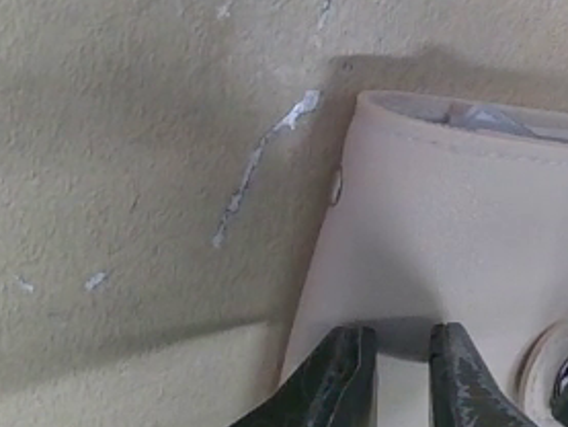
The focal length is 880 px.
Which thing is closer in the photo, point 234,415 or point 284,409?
point 284,409

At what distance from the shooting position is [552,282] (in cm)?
15.2

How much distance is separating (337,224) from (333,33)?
3.1 centimetres

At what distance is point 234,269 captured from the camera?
0.498 feet

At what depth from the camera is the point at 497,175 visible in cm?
14.0

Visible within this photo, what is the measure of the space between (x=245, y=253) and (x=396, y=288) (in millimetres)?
26

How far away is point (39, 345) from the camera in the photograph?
147mm

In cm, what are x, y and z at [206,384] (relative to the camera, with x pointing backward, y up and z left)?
(-16.1, -3.0, 1.3)

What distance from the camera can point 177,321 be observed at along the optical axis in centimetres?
15.3

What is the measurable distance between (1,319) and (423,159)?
0.07 metres

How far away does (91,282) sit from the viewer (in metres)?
0.14

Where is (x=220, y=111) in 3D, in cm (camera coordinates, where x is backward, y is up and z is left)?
(-13.8, 1.5, 0.9)

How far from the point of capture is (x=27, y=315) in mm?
144

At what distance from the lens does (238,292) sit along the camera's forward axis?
15.4cm

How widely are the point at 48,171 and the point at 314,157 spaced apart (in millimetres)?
41

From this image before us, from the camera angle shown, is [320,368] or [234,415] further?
[234,415]

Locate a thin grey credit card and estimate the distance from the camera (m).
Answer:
(499, 120), 0.151 m

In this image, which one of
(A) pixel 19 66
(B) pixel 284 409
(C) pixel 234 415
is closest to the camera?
(B) pixel 284 409
